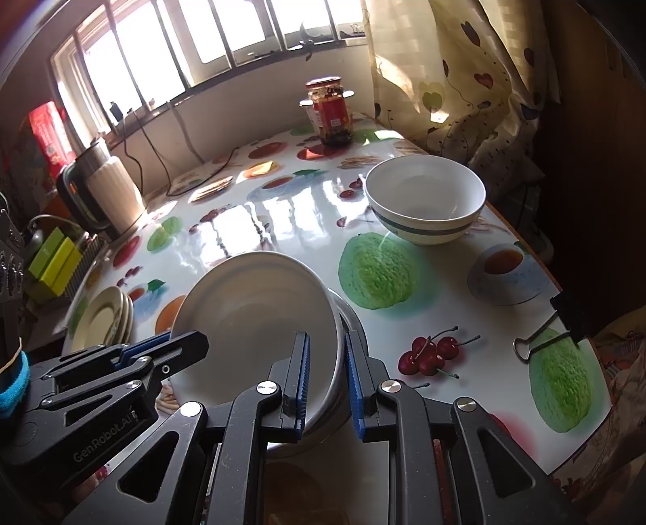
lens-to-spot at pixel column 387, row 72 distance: 416 mm
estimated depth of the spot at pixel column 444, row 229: 167 mm
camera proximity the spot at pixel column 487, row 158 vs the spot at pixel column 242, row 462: the spot at pixel column 242, row 462
